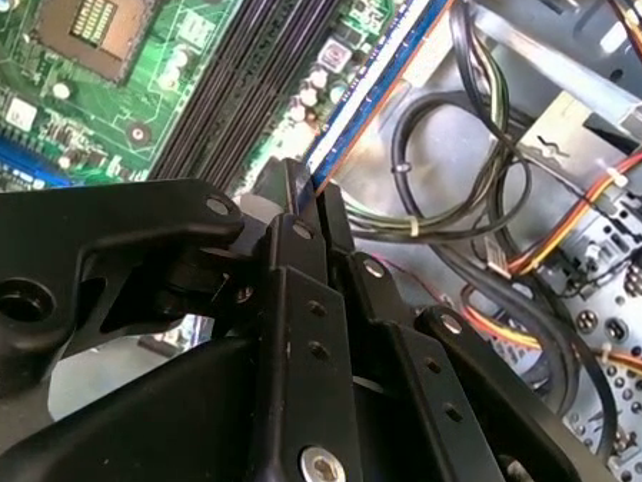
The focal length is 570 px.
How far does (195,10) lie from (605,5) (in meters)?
0.175

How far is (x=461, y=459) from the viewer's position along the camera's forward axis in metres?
0.075

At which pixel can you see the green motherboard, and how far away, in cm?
(109, 89), 24.7 cm

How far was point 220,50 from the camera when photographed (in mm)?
235

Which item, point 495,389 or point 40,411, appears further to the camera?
point 495,389

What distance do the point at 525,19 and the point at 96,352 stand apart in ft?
0.887

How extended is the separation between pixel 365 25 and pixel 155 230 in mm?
177

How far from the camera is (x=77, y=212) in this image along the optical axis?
0.282 ft

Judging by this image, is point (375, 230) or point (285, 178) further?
point (375, 230)

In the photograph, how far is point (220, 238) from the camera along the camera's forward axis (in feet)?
0.359

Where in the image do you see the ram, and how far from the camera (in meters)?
(381, 59), 0.147 meters

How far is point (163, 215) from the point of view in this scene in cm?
9.9

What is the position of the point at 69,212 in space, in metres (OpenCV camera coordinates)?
(-0.039, -0.004, 0.085)

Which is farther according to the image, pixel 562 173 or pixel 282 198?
pixel 562 173

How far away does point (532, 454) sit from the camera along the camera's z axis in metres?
0.094

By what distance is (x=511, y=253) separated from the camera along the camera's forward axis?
0.268 m

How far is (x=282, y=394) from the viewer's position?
0.071 metres

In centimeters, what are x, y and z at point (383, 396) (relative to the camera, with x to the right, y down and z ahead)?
(1.0, 2.5, 9.2)

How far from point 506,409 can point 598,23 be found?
8.31 inches
